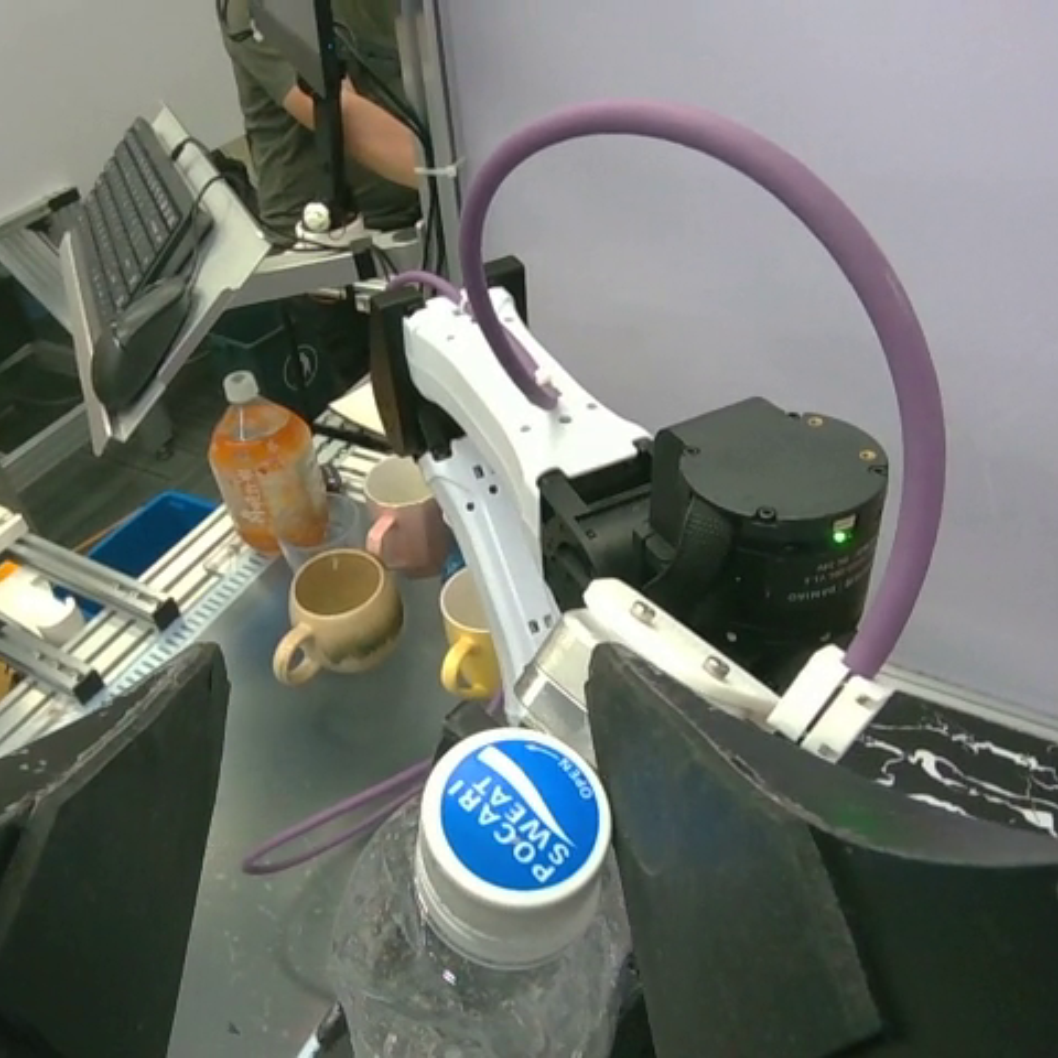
(1) Which half of the photo would a careless crop have to discard to lose the bottle seen at (265,472), left or right?
Solution: Left
(2) To set a cup down as far from the bottle seen at (265,472) as possible, which side of the image should it go on, left or right?
Solution: Right
